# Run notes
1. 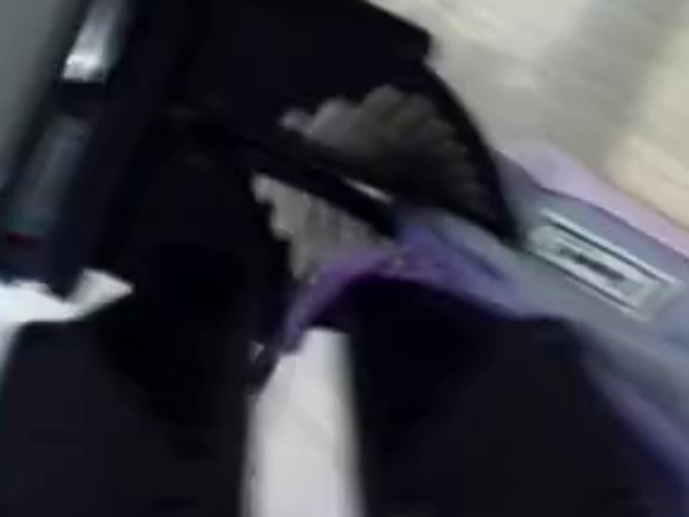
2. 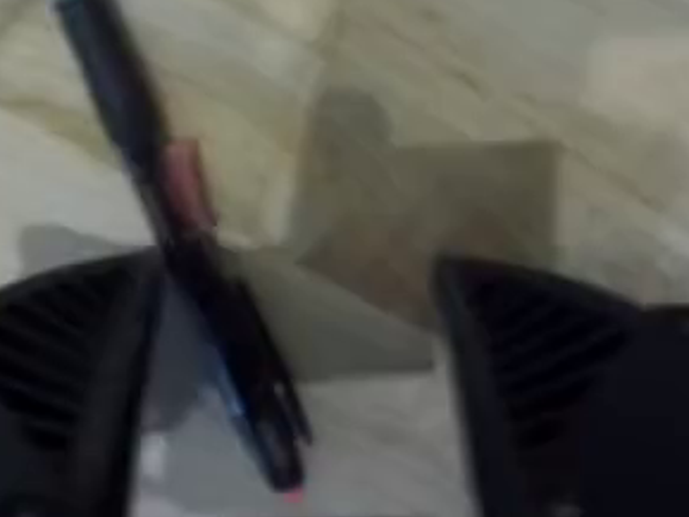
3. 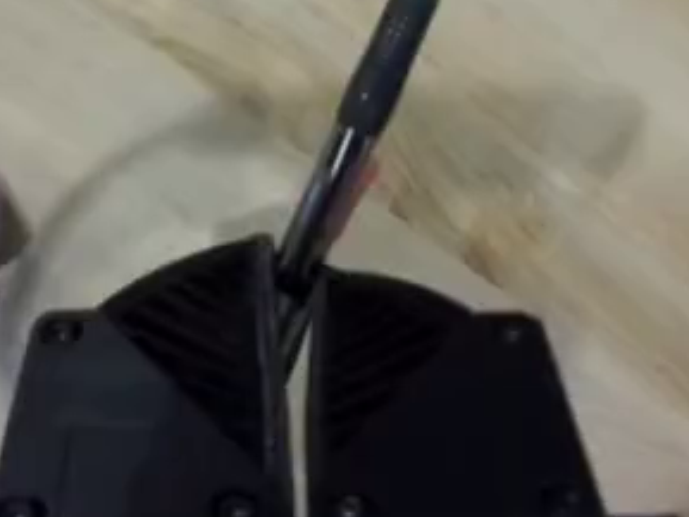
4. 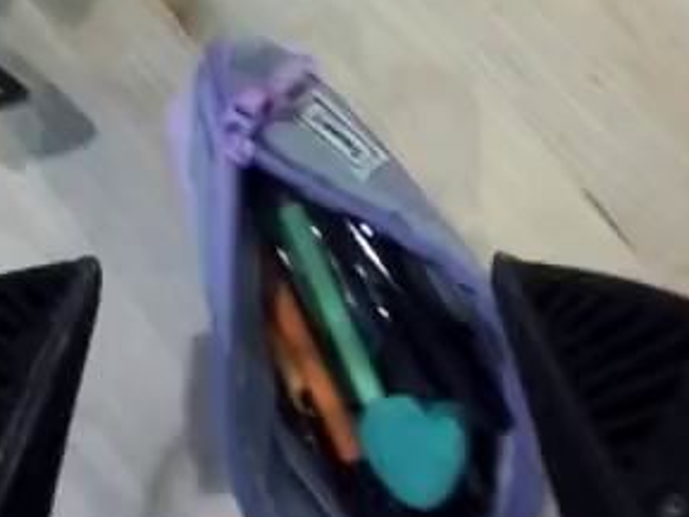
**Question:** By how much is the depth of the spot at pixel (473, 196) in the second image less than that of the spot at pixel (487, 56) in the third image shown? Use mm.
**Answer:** 128

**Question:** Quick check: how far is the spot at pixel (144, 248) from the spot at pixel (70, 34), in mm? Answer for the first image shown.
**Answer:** 53

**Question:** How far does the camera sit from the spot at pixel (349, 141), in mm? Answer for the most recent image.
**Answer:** 321

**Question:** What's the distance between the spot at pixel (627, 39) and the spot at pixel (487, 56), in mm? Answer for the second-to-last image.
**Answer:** 55

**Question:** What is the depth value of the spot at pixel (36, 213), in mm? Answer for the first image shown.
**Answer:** 184

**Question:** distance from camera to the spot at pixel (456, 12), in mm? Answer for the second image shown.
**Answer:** 190

